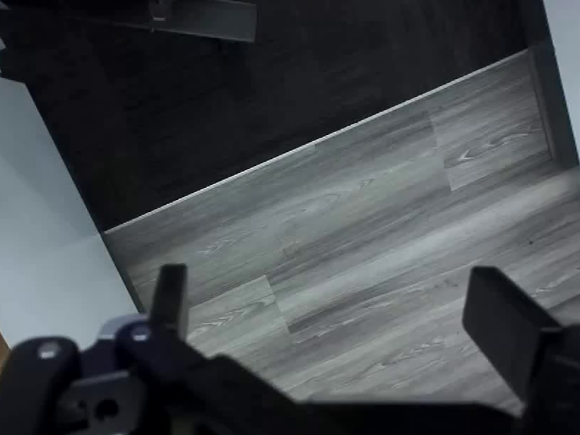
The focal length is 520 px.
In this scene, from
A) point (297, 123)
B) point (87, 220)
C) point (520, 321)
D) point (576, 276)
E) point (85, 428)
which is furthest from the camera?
point (576, 276)

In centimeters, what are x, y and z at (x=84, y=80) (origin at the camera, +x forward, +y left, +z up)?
(117.7, 48.1, 32.2)

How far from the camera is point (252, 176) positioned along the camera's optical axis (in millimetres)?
1328

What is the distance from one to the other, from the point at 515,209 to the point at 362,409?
156.8 centimetres

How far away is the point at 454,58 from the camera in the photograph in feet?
4.610

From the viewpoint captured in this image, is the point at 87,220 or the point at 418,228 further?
the point at 418,228

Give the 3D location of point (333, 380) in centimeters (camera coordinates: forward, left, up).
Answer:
(151.1, -12.2, -47.2)

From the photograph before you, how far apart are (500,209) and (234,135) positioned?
0.780m

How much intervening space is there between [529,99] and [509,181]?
0.723ft

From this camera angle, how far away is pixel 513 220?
60.81 inches

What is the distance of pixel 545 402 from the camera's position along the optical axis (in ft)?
0.302

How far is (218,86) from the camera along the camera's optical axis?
1261 mm

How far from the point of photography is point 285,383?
58.08 inches

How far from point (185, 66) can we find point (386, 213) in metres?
0.655

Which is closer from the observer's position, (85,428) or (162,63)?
(85,428)

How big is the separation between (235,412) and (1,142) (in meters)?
0.757

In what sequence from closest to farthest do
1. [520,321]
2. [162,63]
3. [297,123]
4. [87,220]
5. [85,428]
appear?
1. [85,428]
2. [520,321]
3. [87,220]
4. [162,63]
5. [297,123]

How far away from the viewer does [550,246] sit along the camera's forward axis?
159.0 centimetres

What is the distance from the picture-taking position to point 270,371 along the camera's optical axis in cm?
145.4

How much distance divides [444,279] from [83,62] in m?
1.117

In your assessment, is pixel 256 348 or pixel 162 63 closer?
pixel 162 63

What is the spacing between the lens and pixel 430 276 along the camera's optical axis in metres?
1.514

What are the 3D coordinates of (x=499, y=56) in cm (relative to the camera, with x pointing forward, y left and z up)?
(143.6, -54.0, 42.0)
